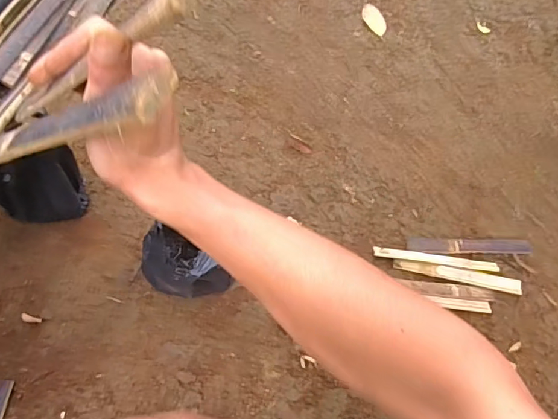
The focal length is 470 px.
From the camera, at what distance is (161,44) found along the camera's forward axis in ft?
3.435

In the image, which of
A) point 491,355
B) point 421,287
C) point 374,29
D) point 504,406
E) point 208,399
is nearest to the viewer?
point 504,406

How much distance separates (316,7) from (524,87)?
510mm

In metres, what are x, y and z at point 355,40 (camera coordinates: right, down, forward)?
(0.176, -0.392, 1.109)

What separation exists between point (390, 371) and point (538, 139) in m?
0.871

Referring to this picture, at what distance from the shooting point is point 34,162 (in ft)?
2.345

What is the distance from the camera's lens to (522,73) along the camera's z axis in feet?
3.623

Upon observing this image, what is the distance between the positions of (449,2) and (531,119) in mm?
394

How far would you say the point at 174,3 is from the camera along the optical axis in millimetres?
1118

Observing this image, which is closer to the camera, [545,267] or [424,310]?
[424,310]

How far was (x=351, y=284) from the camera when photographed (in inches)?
11.84

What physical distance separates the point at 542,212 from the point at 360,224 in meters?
0.336

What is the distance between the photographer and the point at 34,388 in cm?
69.3

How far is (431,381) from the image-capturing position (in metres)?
0.278

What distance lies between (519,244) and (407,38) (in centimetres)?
55.2

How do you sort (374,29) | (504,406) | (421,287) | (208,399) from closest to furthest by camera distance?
(504,406) < (208,399) < (421,287) < (374,29)

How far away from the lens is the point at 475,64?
111.5 centimetres

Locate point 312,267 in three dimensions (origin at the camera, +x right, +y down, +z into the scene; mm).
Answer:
(21, 37, 304)

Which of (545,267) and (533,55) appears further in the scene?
(533,55)

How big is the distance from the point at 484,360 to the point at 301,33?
0.974 metres

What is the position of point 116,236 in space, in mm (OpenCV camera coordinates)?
(-294, 49, 834)

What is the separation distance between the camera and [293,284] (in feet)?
0.996
